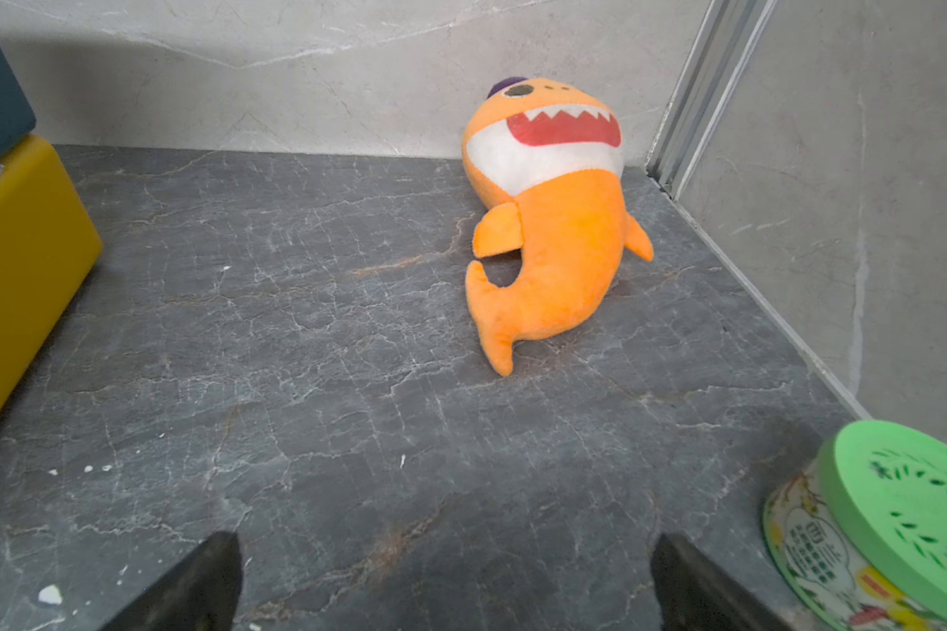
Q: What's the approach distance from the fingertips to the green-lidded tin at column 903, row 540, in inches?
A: about 1.5 in
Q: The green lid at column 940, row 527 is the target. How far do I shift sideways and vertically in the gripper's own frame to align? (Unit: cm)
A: right 16.9 cm, down 4.5 cm
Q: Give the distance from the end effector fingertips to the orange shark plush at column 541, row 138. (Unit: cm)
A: about 24.9 cm
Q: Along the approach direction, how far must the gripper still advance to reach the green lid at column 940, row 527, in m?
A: about 0.043 m
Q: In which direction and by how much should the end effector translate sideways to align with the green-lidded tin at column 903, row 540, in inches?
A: right 5.9 in
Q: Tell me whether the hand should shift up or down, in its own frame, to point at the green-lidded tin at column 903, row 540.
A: down
